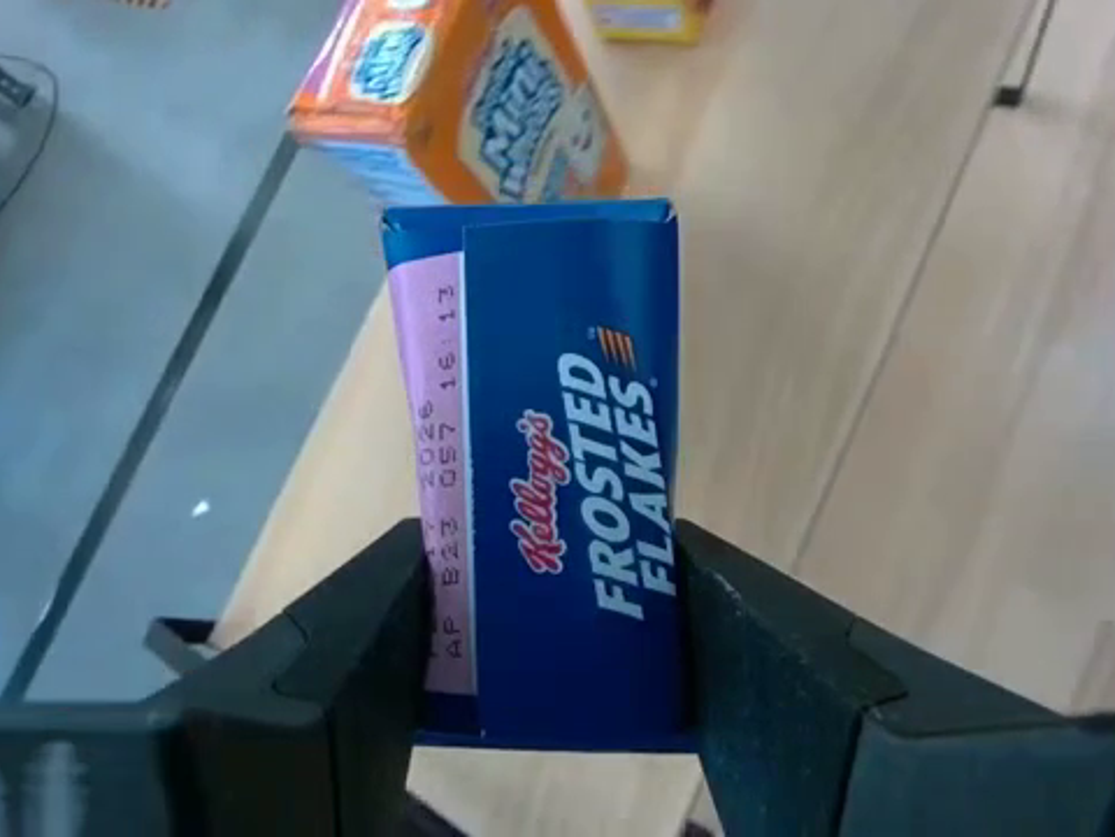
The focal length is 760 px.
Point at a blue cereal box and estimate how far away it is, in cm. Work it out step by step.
Pixel: (530, 287)
Endpoints: (530, 205), (541, 747)
Size in the image = sqrt((541 - 530)^2 + (747 - 205)^2) = 542 px
Actual size ≈ 6.5 cm
Depth = focal length * actual size / size in the image = 760 * 6.5 / 542 = 9.1 cm
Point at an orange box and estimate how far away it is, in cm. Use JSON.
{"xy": [447, 101], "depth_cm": 19.8}
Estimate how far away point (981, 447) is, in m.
0.347
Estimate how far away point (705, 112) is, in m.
0.287
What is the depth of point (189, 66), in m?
2.215
